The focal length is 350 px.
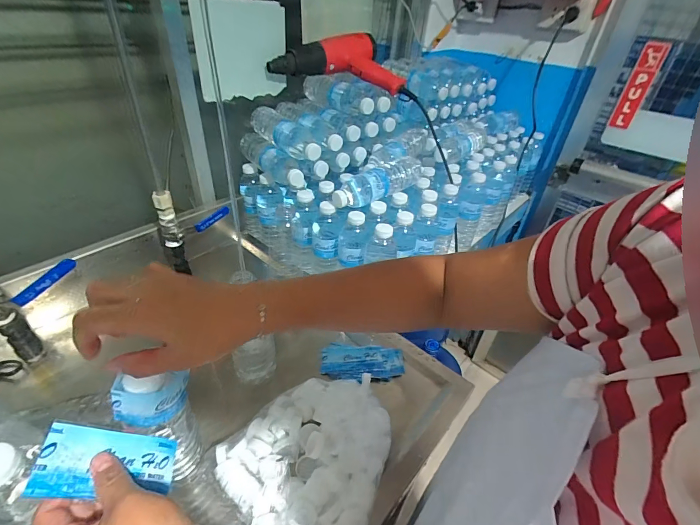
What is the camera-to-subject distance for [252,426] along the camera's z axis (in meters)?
0.469

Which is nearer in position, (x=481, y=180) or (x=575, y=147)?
(x=481, y=180)

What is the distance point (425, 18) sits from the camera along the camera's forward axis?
3.537ft

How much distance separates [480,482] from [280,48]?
0.933 m

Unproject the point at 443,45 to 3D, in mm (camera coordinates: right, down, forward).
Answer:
(308, -715, 1152)

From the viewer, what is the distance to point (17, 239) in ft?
1.993

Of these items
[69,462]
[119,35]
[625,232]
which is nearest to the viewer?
[625,232]

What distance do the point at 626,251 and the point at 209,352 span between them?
0.302m

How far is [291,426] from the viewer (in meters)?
0.474

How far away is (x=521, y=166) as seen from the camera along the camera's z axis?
110.8cm

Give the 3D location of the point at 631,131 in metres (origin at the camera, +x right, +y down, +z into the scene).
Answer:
(0.788, -0.366, 0.977)

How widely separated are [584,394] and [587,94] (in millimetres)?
1133

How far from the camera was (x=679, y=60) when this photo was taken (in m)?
1.508

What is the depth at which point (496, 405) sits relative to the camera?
0.283 metres

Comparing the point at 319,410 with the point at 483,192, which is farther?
the point at 483,192

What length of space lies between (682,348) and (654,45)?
1.086 m

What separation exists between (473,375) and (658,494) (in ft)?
4.748

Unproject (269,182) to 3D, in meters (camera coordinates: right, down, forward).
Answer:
(-0.169, -0.166, 0.729)

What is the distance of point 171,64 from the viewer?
614 mm

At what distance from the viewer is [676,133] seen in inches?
38.57

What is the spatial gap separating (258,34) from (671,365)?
0.911m

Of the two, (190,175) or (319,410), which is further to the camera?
(190,175)

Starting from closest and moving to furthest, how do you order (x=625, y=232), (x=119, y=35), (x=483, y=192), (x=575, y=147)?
(x=625, y=232) < (x=119, y=35) < (x=483, y=192) < (x=575, y=147)
